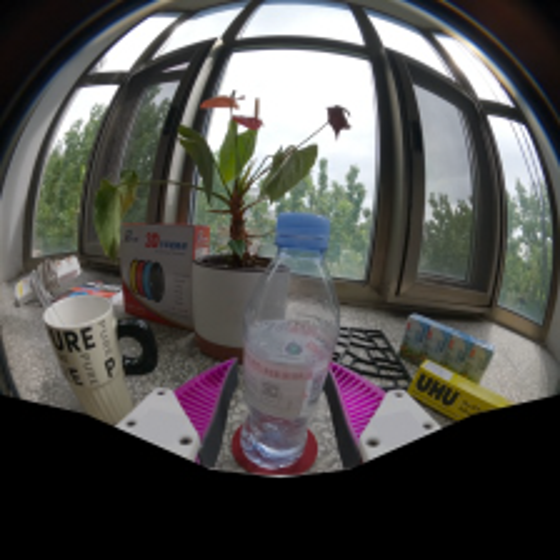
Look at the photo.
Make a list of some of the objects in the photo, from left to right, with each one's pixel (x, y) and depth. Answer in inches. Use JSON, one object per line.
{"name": "yellow UHU glue box", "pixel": [156, 261], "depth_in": 15.2}
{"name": "potted plant", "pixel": [223, 286], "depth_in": 11.6}
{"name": "clear plastic water bottle", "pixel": [293, 311], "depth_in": 4.5}
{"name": "black lattice trivet", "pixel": [368, 353], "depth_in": 15.1}

